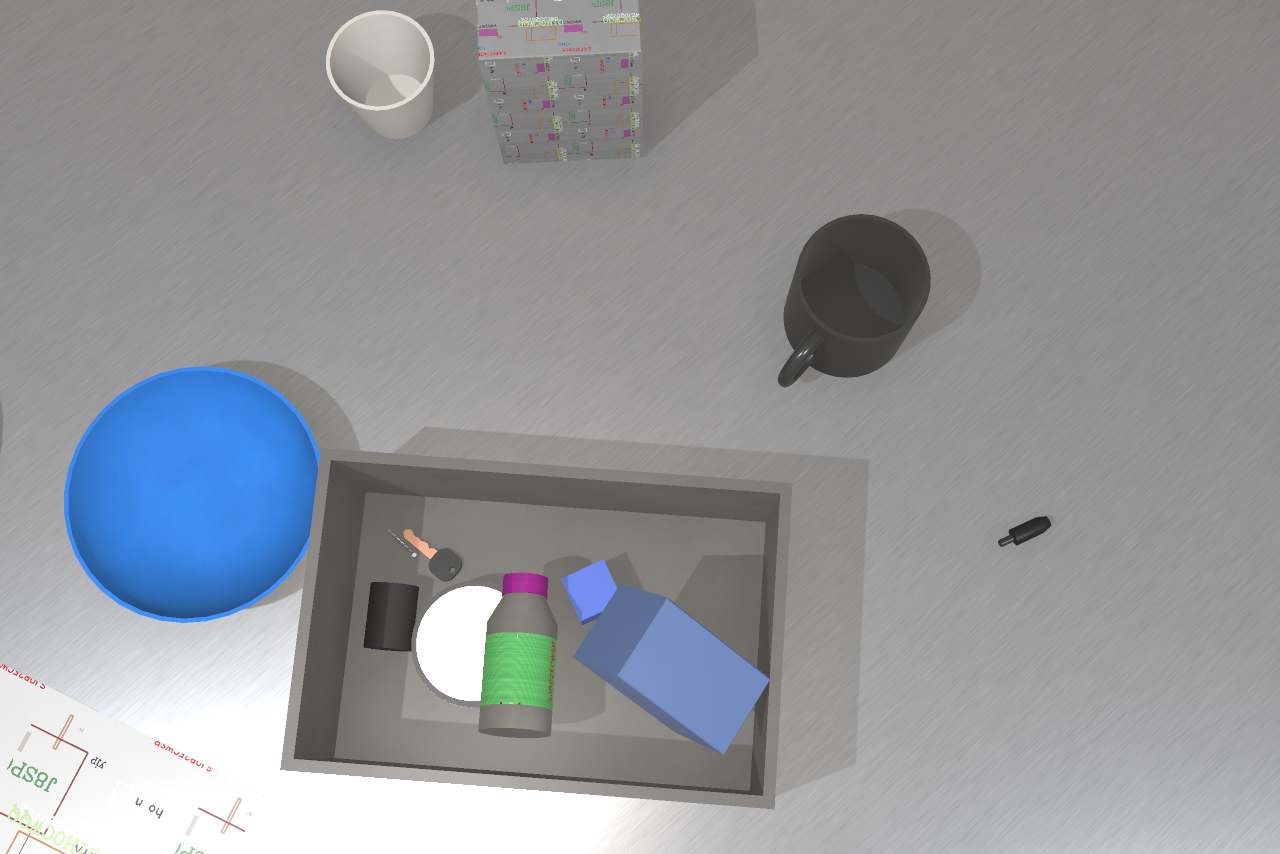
the cup at (384, 71) camera range:
109.9 cm
the cube at (590, 590) distance from viewpoint:
98.8 cm
depth reading for the mug at (853, 297):
106.5 cm
viewer distance to the point at (515, 114):
100.9 cm
distance from the cube at (590, 590) to the bowl at (192, 494):
29.6 cm
